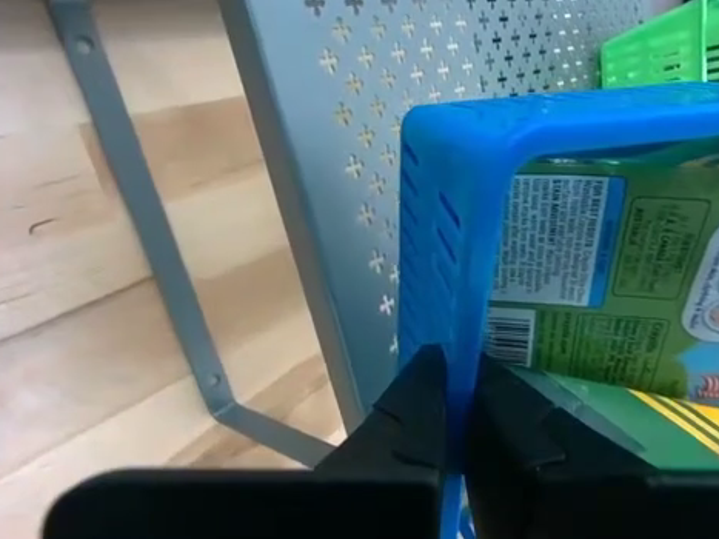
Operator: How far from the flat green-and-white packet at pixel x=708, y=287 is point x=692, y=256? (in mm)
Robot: approx. 9 millimetres
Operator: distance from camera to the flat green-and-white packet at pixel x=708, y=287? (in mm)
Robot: approx. 101 millimetres
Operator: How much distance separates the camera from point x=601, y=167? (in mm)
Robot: approx. 94 millimetres
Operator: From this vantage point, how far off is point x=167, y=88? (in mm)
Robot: approx. 250 millimetres
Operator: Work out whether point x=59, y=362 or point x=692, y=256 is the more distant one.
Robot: point x=59, y=362
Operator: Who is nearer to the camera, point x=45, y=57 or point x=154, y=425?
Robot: point x=45, y=57
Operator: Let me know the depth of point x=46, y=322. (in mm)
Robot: approx. 223 millimetres
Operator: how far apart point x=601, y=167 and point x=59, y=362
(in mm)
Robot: approx. 229 millimetres
